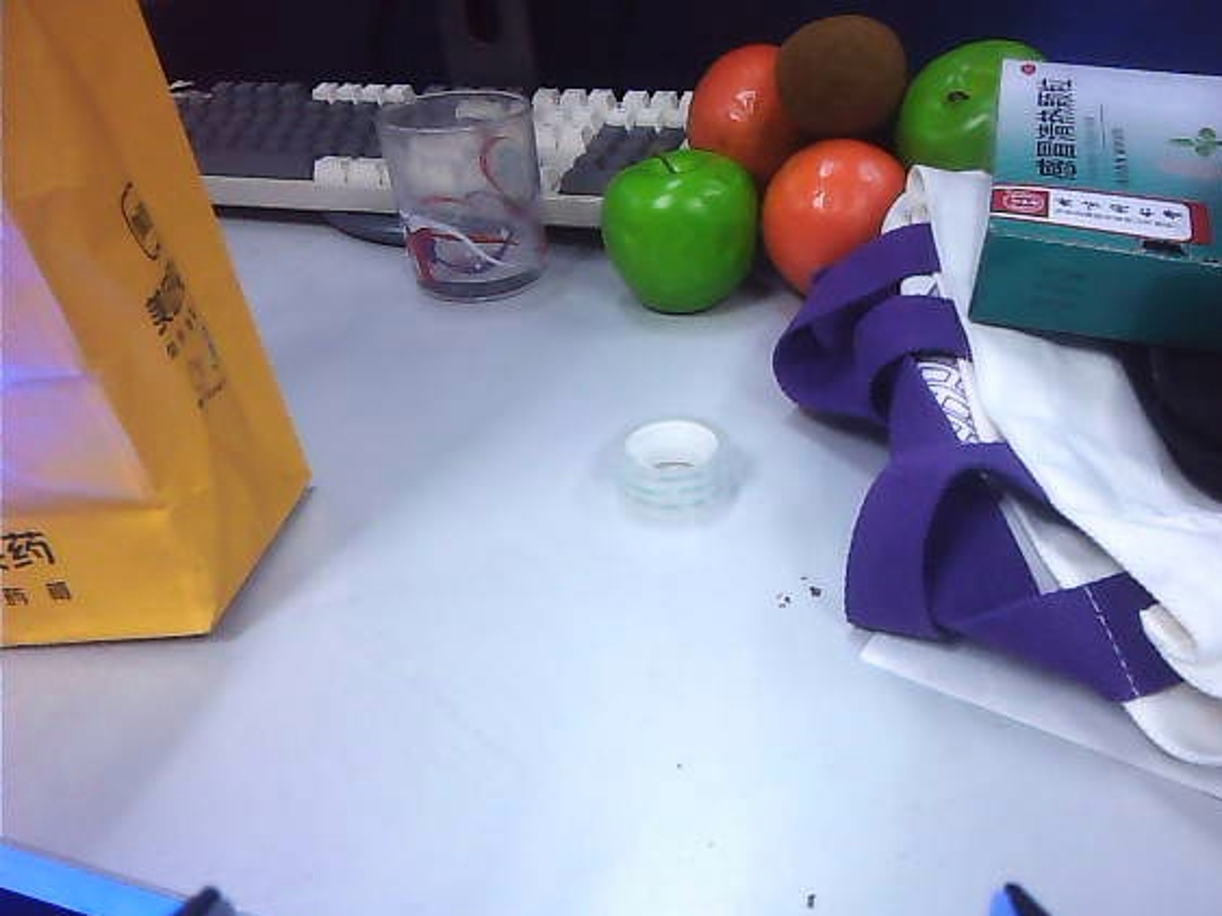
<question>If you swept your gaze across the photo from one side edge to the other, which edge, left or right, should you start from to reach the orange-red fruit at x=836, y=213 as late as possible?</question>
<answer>left</answer>
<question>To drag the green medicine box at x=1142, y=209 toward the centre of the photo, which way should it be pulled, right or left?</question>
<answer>left</answer>
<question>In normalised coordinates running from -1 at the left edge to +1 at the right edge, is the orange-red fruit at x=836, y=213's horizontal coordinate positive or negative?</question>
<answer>positive</answer>
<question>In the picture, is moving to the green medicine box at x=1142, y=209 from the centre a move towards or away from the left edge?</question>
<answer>away from</answer>
